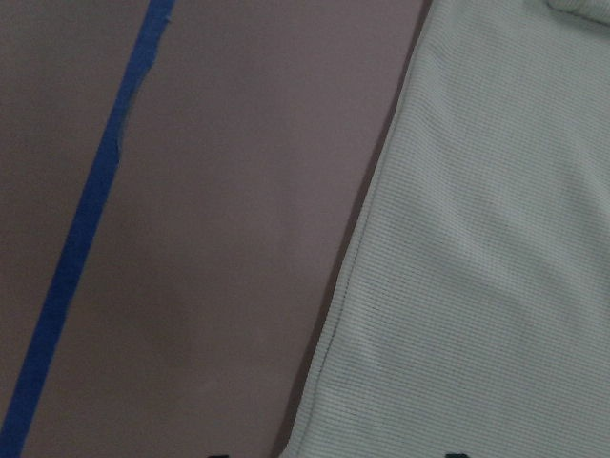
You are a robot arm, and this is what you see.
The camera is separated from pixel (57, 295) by 0.181m.
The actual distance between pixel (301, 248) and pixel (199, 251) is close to 0.044m.
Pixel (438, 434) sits 0.200m from the camera.
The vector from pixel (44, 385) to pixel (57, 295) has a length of 0.037m.
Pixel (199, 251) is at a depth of 0.191m.
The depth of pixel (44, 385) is 0.178m.
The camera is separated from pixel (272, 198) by 0.197m.
